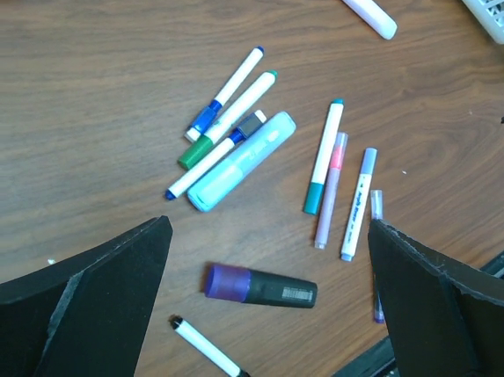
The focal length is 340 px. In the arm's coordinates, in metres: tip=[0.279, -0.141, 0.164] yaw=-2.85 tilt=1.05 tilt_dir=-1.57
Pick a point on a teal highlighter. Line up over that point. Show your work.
Teal highlighter: at (209, 190)
Where the gripper would land: (192, 220)
Gap right in the image ≈ 0.008 m
Gap up in the image ≈ 0.025 m
Image right, in the arm's axes = (cos(yaw), sin(yaw)) = (cos(-2.85), sin(-2.85)) = (-0.958, -0.287)
Image up, in the arm's axes = (-sin(yaw), cos(yaw)) = (0.287, -0.958)
Move = gap right · image right + gap up · image up = 0.008 · (-0.958, -0.287) + 0.025 · (0.287, -0.958) = (0.000, -0.026) m
New position = tip + move = (0.279, -0.141) + (0.000, -0.026) = (0.279, -0.167) m
Distance to move = √(0.000² + (-0.026)²) = 0.026 m
Lined up before moving (within 0.02 m)? 0.026 ≥ 0.02, so no
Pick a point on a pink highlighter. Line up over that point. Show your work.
Pink highlighter: at (321, 238)
Where the gripper would land: (192, 220)
Gap right in the image ≈ 0.121 m
Gap up in the image ≈ -0.017 m
Image right, in the arm's axes = (cos(yaw), sin(yaw)) = (cos(-2.85), sin(-2.85)) = (-0.958, -0.287)
Image up, in the arm's axes = (-sin(yaw), cos(yaw)) = (0.287, -0.958)
Move = gap right · image right + gap up · image up = 0.121 · (-0.958, -0.287) + (-0.017) · (0.287, -0.958) = (-0.121, -0.018) m
New position = tip + move = (0.279, -0.141) + (-0.121, -0.018) = (0.158, -0.159) m
Distance to move = √((-0.121)² + (-0.018)²) = 0.122 m
Lined up before moving (within 0.02 m)? 0.122 ≥ 0.02, so no
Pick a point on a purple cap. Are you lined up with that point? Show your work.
Purple cap: at (227, 282)
Where the gripper would land: (192, 220)
Gap right in the image ≈ 0.026 m
Gap up in the image ≈ -0.049 m
Image right, in the arm's axes = (cos(yaw), sin(yaw)) = (cos(-2.85), sin(-2.85)) = (-0.958, -0.287)
Image up, in the arm's axes = (-sin(yaw), cos(yaw)) = (0.287, -0.958)
Move = gap right · image right + gap up · image up = 0.026 · (-0.958, -0.287) + (-0.049) · (0.287, -0.958) = (-0.039, 0.039) m
New position = tip + move = (0.279, -0.141) + (-0.039, 0.039) = (0.240, -0.102) m
Distance to move = √((-0.039)² + 0.039²) = 0.055 m
Lined up (within 0.02 m)? 0.055 ≥ 0.02, so no
